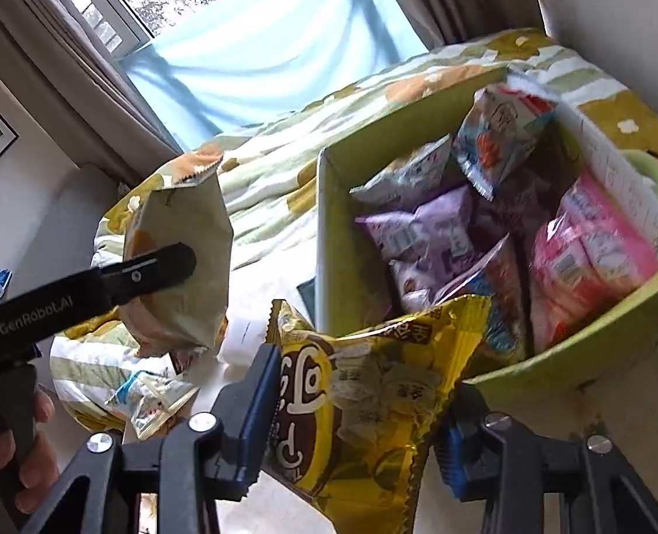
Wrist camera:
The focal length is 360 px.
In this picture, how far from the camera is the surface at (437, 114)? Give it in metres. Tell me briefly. It's about 0.355m away.
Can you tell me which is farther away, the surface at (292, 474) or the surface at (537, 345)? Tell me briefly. The more distant is the surface at (537, 345).
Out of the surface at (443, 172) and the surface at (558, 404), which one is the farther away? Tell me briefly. The farther one is the surface at (443, 172).
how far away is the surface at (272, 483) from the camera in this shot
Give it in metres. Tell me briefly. Its depth is about 0.313m.
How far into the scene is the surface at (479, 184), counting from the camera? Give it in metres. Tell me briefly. I'd estimate 0.291m.
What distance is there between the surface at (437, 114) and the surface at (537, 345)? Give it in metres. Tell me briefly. About 0.263m.
